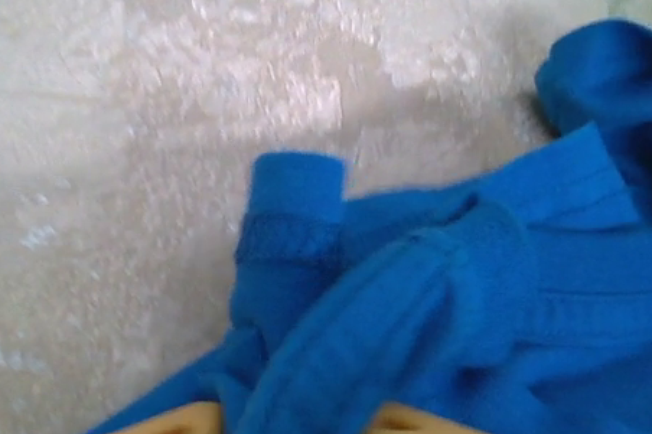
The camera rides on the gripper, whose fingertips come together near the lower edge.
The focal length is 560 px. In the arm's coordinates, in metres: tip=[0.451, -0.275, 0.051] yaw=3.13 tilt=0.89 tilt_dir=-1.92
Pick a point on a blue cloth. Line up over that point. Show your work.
Blue cloth: at (394, 315)
Going straight down, the gripper lands at: (283, 423)
Offset right in the picture ≈ 0.005 m
Offset up in the picture ≈ 0.013 m
Picture right, in the arm's axes = (cos(yaw), sin(yaw)) = (cos(3.13), sin(3.13)) = (-1.000, 0.012)
Picture up, in the arm's axes = (-sin(yaw), cos(yaw)) = (-0.012, -1.000)
Move = offset right × picture right + offset up × picture up = 0.005 × (-1.000, 0.012) + 0.013 × (-0.012, -1.000) = (-0.005, -0.013) m
New position = tip + move = (0.451, -0.275) + (-0.005, -0.013) = (0.446, -0.288) m
Length of the move = √((-0.005)² + (-0.013)²) = 0.014 m
Lined up to begin with (within 0.02 m)? 0.014 < 0.02, so yes
